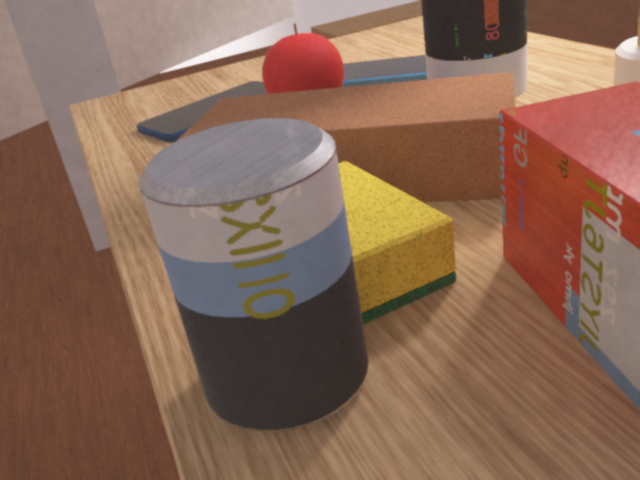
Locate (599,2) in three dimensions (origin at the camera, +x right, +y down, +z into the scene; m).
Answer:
(1.884, -1.601, 4.496)

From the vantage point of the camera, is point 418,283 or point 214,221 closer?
point 214,221

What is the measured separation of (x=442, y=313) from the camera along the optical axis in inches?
12.73

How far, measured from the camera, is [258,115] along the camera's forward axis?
0.469m

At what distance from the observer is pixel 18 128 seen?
391.4 centimetres

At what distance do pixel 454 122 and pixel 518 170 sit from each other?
9.6cm

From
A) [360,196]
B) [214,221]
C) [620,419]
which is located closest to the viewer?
[214,221]

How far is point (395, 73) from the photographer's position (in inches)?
26.45

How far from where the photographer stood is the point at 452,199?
1.392ft

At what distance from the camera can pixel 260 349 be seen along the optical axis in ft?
0.807

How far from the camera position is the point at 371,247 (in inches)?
12.32

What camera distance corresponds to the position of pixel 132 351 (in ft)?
5.918

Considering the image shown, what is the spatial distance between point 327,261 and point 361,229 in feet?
0.293

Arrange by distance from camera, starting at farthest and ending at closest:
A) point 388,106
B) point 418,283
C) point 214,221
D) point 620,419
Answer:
point 388,106
point 418,283
point 620,419
point 214,221

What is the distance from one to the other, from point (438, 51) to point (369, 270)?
319 millimetres

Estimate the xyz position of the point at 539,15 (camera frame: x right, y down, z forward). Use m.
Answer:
(1.461, -1.495, 4.439)

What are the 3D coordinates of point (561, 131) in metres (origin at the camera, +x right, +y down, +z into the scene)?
(0.103, -0.046, 0.284)

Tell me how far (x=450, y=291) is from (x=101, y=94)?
2045mm

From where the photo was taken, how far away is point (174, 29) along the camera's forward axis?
4765 mm

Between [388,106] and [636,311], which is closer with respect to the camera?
[636,311]

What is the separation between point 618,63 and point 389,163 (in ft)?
0.807

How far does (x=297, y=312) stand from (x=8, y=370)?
1.815 meters

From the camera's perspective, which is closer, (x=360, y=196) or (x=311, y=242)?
(x=311, y=242)
